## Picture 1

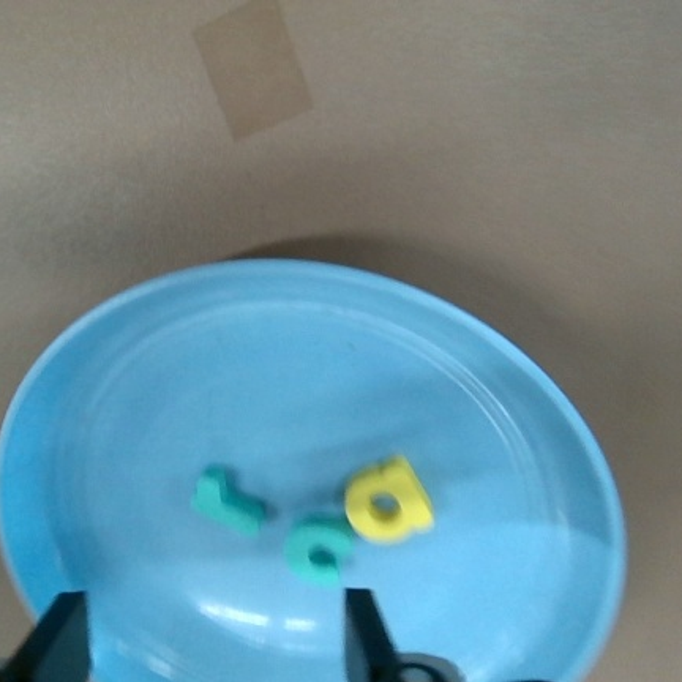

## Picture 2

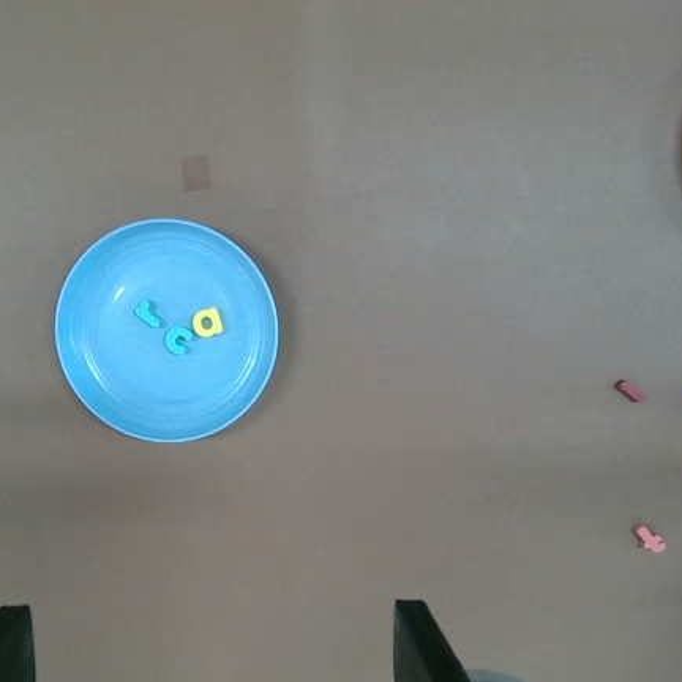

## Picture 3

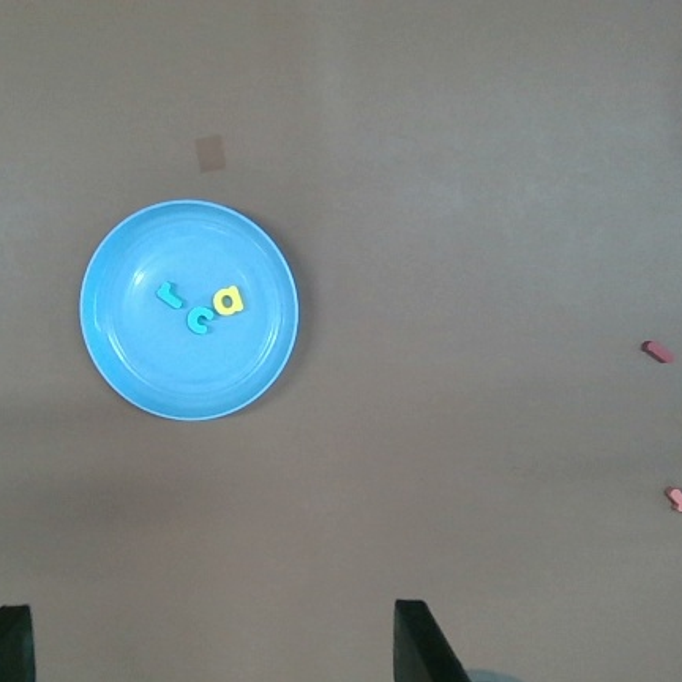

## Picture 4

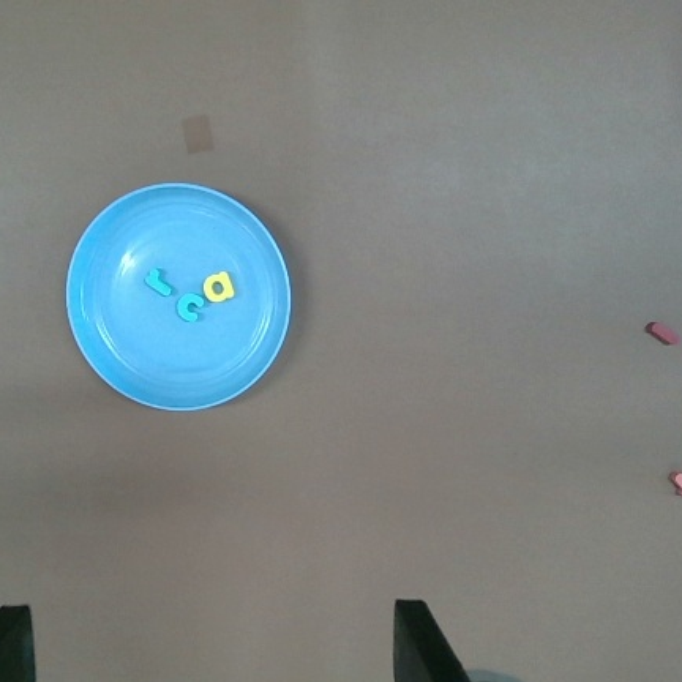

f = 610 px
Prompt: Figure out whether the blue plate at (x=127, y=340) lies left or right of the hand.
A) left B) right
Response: A

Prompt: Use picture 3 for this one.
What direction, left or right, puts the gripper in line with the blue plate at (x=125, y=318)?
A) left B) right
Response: A

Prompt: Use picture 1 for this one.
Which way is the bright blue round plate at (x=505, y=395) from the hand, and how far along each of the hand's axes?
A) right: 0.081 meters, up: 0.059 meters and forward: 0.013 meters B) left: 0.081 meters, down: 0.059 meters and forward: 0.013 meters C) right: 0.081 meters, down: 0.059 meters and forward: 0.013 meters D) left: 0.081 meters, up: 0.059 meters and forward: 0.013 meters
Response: A

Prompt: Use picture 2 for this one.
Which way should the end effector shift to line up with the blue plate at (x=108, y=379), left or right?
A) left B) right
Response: A

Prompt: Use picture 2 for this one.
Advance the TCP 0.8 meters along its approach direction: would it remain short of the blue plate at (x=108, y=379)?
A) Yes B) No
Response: B

